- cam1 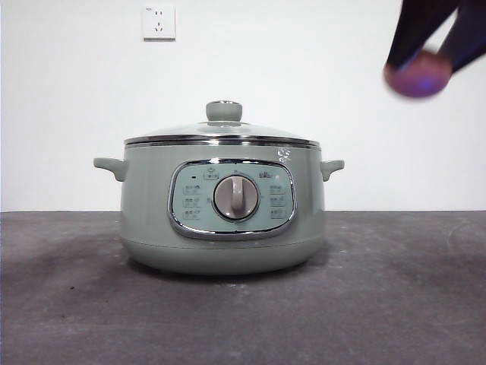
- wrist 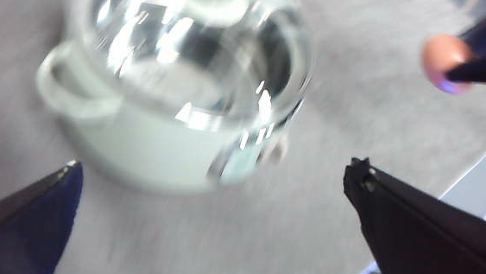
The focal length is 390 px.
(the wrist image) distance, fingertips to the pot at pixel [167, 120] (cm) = 17.0
